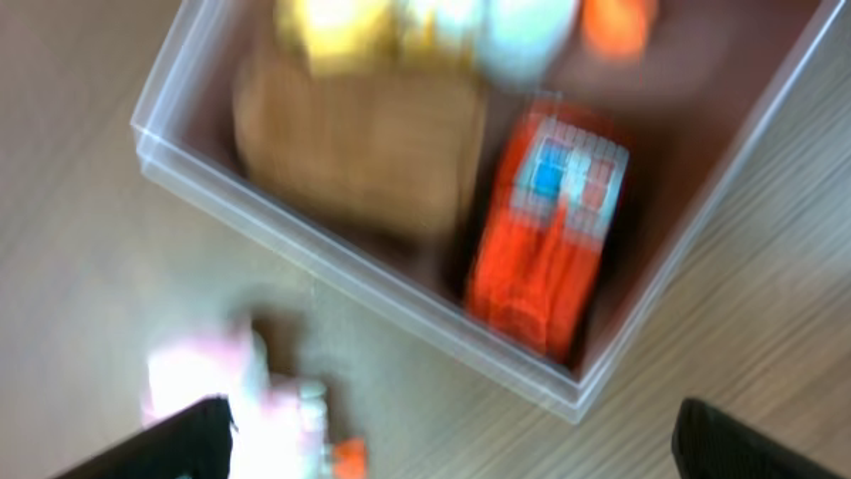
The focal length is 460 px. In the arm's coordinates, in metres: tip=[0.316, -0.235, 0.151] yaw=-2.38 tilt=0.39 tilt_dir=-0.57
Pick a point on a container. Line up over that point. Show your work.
Container: pixel (692, 100)
Spot straight below the gripper: (482, 295)
Error right in the image ~ 0.109 m
Error up in the image ~ 0.105 m
Image right, in the arm's axes = (cos(yaw), sin(yaw)) = (cos(-2.38), sin(-2.38)) = (-0.724, -0.690)
Image up, in the arm's axes = (-sin(yaw), cos(yaw)) = (0.690, -0.724)
Move = error right * image right + error up * image up = 0.109 * (-0.724, -0.690) + 0.105 * (0.690, -0.724) = (-0.006, -0.151) m
Goal = tip + move = (0.316, -0.235) + (-0.006, -0.151) = (0.310, -0.386) m
Distance to move = sqrt((-0.006)**2 + (-0.151)**2) = 0.151 m
Lined up already (within 0.02 m)? 0.151 >= 0.02, so no
